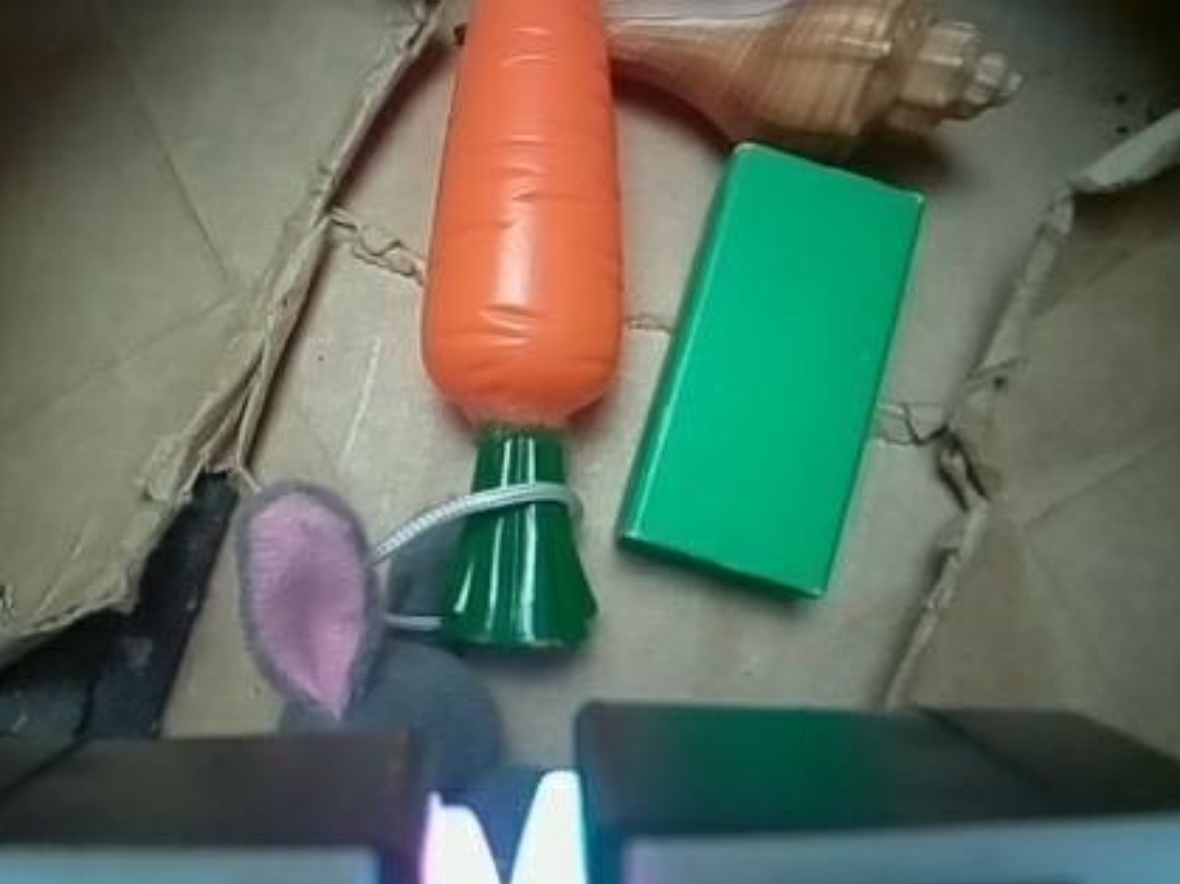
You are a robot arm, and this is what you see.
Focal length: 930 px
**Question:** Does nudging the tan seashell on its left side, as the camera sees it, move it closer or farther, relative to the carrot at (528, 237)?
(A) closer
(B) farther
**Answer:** (B) farther

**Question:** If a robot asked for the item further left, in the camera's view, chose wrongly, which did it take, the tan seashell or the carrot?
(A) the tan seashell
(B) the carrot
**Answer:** (A) the tan seashell

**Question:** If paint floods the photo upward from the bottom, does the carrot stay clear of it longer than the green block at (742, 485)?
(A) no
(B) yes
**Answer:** (B) yes

